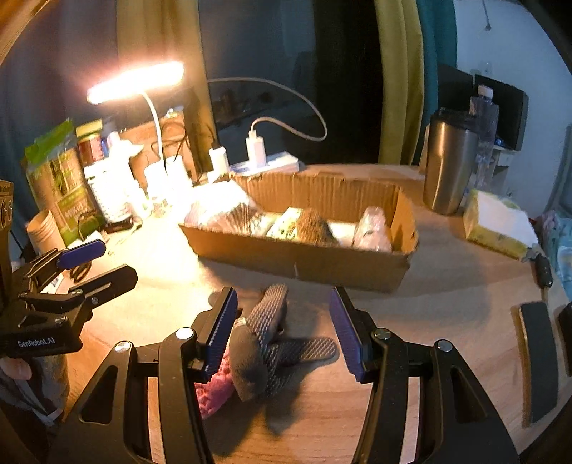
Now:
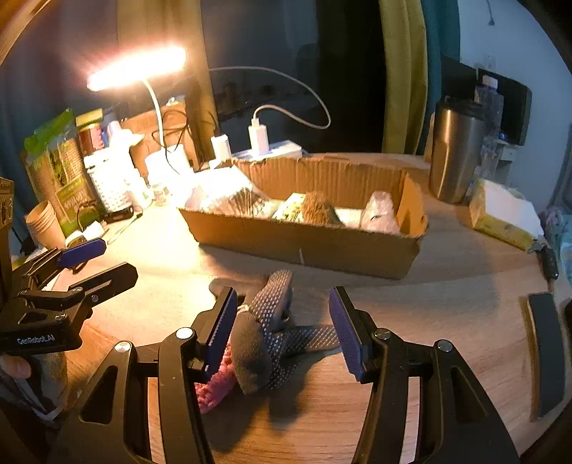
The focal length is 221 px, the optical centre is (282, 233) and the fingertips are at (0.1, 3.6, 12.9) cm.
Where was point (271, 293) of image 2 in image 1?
[267, 307]
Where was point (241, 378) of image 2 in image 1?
[239, 386]
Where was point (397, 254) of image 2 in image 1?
[388, 269]
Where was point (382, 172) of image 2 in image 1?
[375, 187]
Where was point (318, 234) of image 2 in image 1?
[312, 251]
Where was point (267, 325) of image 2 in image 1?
[263, 337]
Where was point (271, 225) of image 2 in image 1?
[266, 243]
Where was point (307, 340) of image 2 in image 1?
[302, 351]
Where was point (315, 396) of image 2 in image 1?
[309, 403]
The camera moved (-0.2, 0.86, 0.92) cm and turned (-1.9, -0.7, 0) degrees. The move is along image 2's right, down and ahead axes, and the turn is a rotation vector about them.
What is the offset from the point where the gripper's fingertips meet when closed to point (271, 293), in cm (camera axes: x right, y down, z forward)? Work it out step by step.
In image 1: (267, 307)
Lens distortion: small
Without the rotation = (267, 307) rotated by (1.9, 0.7, 0) degrees = (270, 299)
Parallax in y = 299 − 293 = 6 px, too small to triangulate
Depth ≈ 17.4 cm
Right of the camera ≈ -1.0 cm
Down from the camera ≈ 4.9 cm
Offset = (right, down, depth) − fingertips = (-1.0, 4.9, 17.4) − (0.1, 3.6, 12.9) = (-1.1, 1.3, 4.5) cm
Between the fingers? no
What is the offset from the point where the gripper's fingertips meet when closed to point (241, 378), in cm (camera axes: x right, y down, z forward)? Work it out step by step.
In image 1: (239, 386)
Lens distortion: too large to triangulate
Depth ≈ 12.7 cm
Right of the camera ≈ -2.9 cm
Down from the camera ≈ 10.0 cm
Offset = (right, down, depth) − fingertips = (-2.9, 10.0, 12.7) − (0.1, 3.6, 12.9) = (-3.0, 6.4, -0.2) cm
Between the fingers? no
